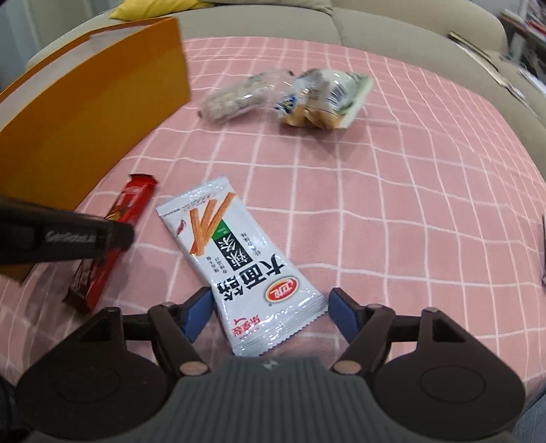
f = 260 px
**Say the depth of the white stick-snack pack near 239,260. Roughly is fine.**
16 cm.

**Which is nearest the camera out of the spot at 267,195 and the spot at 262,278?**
The spot at 262,278.

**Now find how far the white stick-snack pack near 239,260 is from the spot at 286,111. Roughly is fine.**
15 cm.

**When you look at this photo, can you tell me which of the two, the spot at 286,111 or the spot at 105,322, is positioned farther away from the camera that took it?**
The spot at 286,111.

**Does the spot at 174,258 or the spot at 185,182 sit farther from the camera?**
The spot at 185,182.

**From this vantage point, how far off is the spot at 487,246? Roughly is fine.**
19 cm.

